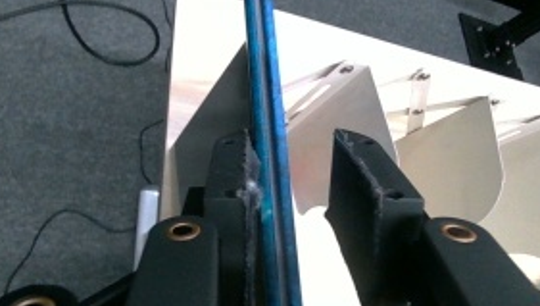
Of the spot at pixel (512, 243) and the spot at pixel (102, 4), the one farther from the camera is the spot at pixel (102, 4).
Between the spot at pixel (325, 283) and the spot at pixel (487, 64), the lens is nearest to the spot at pixel (325, 283).
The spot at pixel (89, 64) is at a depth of 40 inches.
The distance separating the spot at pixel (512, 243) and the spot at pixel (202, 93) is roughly 13 inches.
